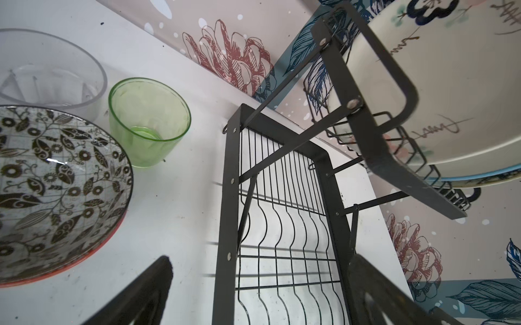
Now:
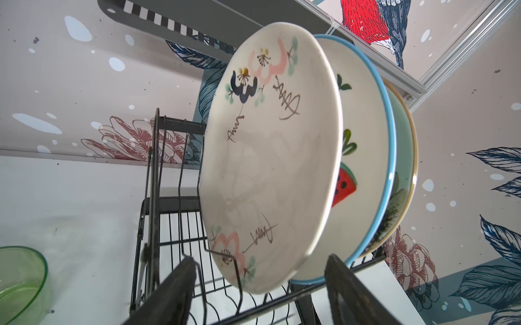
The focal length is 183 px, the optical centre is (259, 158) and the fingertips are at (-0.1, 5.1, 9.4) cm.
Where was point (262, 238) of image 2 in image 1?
[436, 132]
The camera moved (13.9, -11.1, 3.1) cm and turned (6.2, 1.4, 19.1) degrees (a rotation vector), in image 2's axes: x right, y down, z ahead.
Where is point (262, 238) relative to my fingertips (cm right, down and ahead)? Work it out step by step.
Same point in image 1: (436, 132)
Lens distortion: small
Without the rotation = (436, 132) rotated by (-6.2, -1.4, -19.1) degrees = (409, 99)
Parallax in x = 409 − 262 = 147 px
Pixels from centre = 409 − 259 = 150 px
Depth = (focal length × move right − pixels from centre × move ahead) ÷ parallax = (183 × 13.9 − 150 × 3.1) ÷ 147 = (2543.7 − 465) ÷ 147 = 2078.7 ÷ 147 = 14.1 cm
Right of the camera ≈ 0.2 cm
Down from the camera ≈ 5.7 cm
From the fingertips = (right, down, depth) − fingertips = (0.2, 5.7, 14.1) − (-0.1, 5.1, 9.4) = (0.3, 0.6, 4.7) cm
Would closing now pinch that exact spot? no
